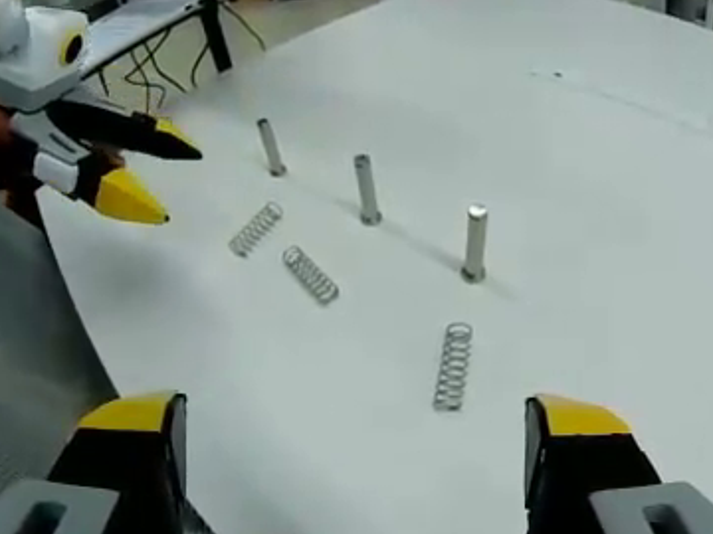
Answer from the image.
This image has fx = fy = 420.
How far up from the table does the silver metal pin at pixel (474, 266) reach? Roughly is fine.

57 mm

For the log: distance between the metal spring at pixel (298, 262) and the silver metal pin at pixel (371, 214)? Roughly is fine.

67 mm

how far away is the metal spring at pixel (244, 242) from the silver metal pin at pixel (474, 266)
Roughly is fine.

182 mm

